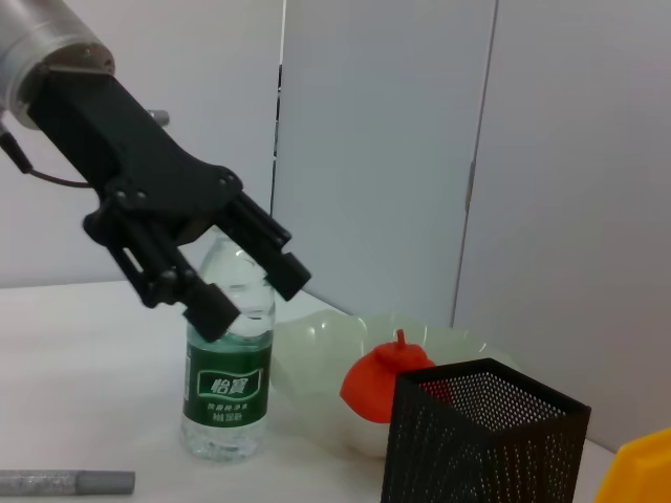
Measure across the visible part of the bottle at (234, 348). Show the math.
Physical size ≈ 5.8 cm
Edge pixels: (186, 345), (272, 352)
Size in the image = sqrt((272 - 186)^2 + (352 - 345)^2) = 86 px
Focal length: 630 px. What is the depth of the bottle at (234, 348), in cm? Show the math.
Distance = focal length * physical size / size in the image = 630 * 5.8 / 86 = 42.5 cm
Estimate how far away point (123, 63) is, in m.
0.798
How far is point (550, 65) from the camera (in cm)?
54.2
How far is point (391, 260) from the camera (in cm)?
73.0
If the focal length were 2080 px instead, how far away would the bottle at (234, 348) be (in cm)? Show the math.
Distance = focal length * physical size / size in the image = 2080 * 5.8 / 86 = 140.3 cm
